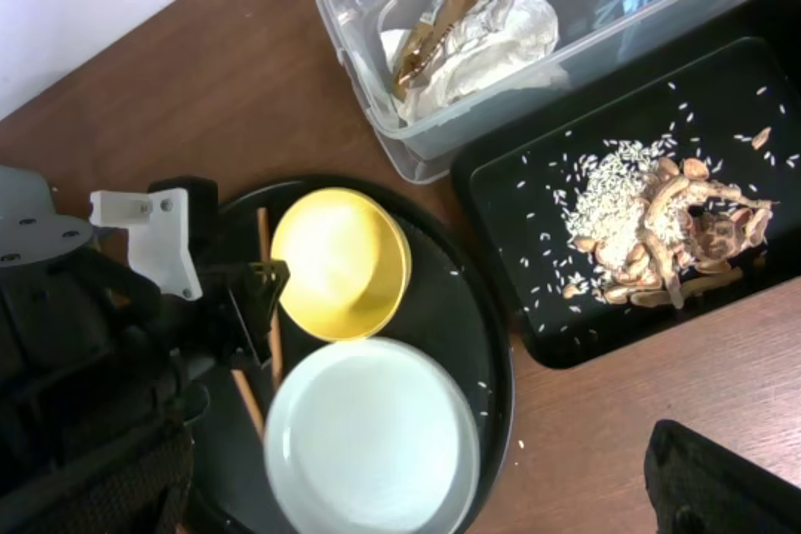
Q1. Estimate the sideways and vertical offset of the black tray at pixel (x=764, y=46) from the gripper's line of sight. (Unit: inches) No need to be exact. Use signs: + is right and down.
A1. 10, -3

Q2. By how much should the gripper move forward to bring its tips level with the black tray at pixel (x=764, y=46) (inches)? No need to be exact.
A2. 13

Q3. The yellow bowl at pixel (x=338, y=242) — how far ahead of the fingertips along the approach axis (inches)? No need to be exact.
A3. 13

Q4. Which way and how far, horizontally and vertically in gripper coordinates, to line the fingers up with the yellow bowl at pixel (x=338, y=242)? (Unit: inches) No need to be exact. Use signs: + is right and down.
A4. -3, 4

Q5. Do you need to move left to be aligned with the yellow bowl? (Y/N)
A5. Y

